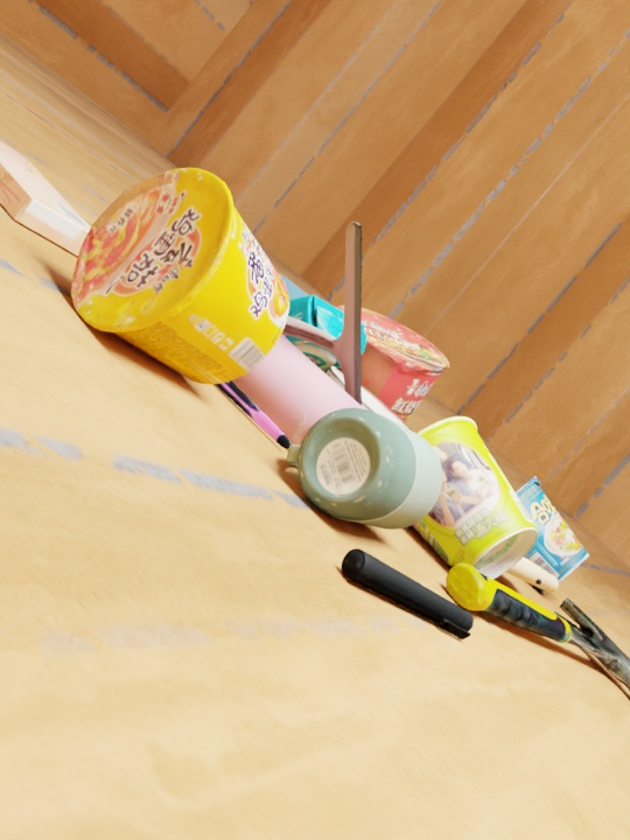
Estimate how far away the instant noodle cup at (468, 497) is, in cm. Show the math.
Endpoints: (419, 431), (502, 574)
Real size ~ 14.8 cm
Size in pixels = sqrt((502 - 419)**2 + (574 - 431)**2) = 165 px
Focal length ~ 1070 px
Depth = focal length * real size / size in pixels = 1070 * 14.8 / 165 = 96.0 cm
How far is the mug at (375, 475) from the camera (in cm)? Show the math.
Endpoints: (287, 462), (441, 462)
Real size ~ 11.7 cm
Size in pixels = 441 - 287 = 154 px
Depth = focal length * real size / size in pixels = 1070 * 11.7 / 154 = 81.3 cm
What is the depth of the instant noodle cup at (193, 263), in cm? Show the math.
Endpoints: (90, 228), (283, 332)
Real size ~ 16.2 cm
Size in pixels = sqrt((283 - 90)**2 + (332 - 228)**2) = 219 px
Depth = focal length * real size / size in pixels = 1070 * 16.2 / 219 = 79.2 cm
